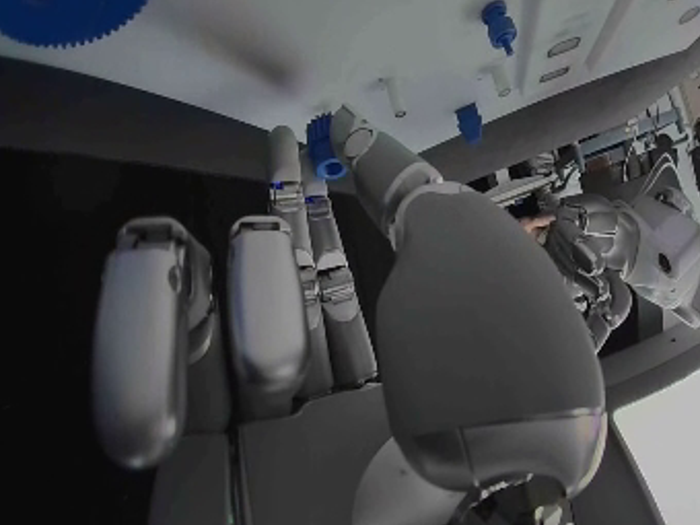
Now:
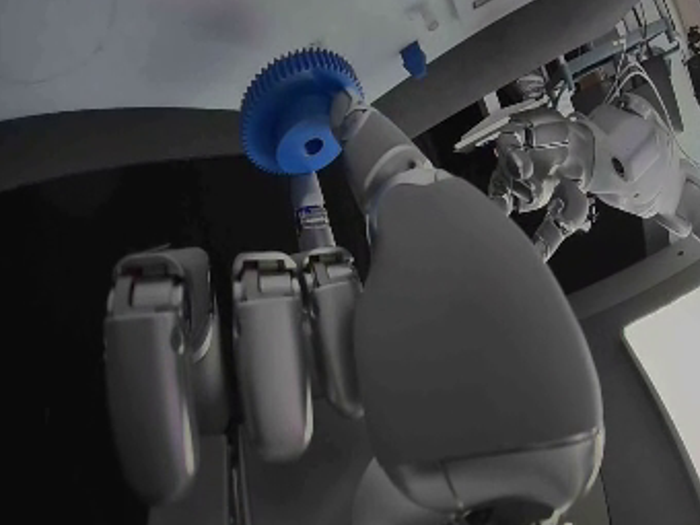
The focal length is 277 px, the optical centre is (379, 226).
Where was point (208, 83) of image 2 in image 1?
[254, 92]
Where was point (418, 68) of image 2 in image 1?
[474, 132]
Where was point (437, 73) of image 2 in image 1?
[475, 139]
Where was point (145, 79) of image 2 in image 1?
[179, 62]
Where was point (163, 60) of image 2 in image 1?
[209, 45]
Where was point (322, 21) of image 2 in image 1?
[398, 57]
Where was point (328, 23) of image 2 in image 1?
[403, 62]
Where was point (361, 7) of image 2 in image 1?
[441, 53]
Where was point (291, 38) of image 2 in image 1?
[361, 66]
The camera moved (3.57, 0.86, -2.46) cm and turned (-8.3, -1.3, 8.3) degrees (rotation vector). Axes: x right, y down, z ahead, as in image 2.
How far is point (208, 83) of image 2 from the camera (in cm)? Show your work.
Match in image 1: (254, 92)
Lens distortion: too large to triangulate
Depth by eye ≈ 13.9 cm
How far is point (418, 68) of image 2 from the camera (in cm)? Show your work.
Match in image 1: (474, 132)
Lens distortion: too large to triangulate
Depth by eye ≈ 22.2 cm
